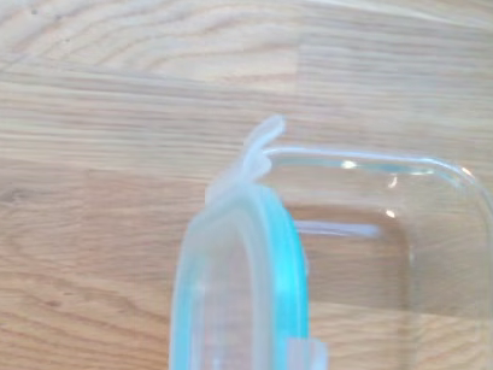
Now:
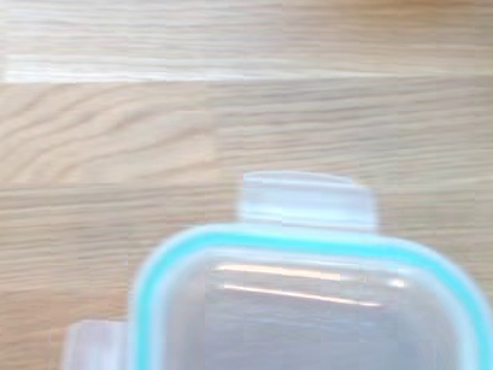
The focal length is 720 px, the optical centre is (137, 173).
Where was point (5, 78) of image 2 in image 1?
out of view
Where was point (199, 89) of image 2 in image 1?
[288, 7]
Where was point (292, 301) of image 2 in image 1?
[347, 212]
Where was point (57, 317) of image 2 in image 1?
[135, 199]
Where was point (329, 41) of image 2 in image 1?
out of view
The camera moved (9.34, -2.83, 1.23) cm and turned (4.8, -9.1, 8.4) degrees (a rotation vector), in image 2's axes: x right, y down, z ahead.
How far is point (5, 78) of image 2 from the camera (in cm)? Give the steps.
Same point in image 1: out of view, so can't triangulate
Depth ~ 35.3 cm
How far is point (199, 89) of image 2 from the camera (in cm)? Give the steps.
Same point in image 1: (288, 7)
Lens distortion: small
Without the rotation = (288, 7) rotated by (-4.8, 9.1, -8.4) degrees = (386, 34)
Shift in x = 386 - 199 = 187 px
Pixels from centre = 386 - 137 = 249 px
Depth = (focal length * move right - pixels from centre * move ahead) / shift = (720 * 9.34 - 249 * 1.23) / 187 = (6724.8 - 306.27) / 187 = 6418.53 / 187 = 34.3 cm
